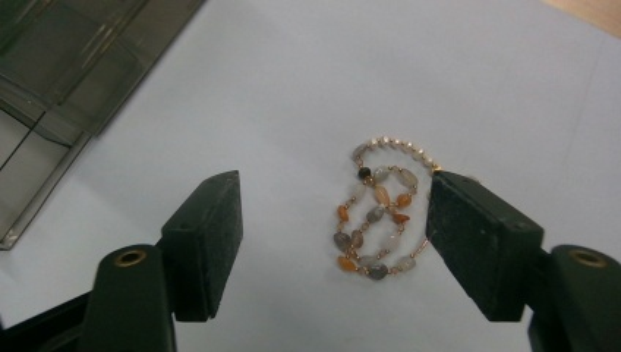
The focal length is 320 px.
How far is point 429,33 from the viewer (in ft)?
0.65

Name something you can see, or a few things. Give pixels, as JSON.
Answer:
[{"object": "bracelet", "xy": [381, 210]}]

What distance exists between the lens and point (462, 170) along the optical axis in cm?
18.0

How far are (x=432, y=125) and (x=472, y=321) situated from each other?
0.11 metres

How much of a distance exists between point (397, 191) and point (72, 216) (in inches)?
7.22

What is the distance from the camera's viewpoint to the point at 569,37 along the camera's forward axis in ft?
0.64

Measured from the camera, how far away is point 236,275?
170mm

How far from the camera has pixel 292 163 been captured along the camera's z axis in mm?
182

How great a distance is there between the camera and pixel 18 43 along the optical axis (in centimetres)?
12.6

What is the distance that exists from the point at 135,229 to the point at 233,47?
12.3 centimetres

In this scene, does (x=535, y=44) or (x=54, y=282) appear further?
(x=535, y=44)

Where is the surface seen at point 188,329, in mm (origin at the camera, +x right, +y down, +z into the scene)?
(-63, 80, 164)

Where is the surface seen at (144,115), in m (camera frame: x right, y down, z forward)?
(-0.100, -0.036, 0.191)

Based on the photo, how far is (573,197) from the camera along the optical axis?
175mm

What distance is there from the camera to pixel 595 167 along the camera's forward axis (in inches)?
7.04

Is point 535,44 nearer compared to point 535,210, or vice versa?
point 535,210

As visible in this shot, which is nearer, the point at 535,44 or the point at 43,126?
the point at 43,126

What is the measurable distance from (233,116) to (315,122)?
4.9cm
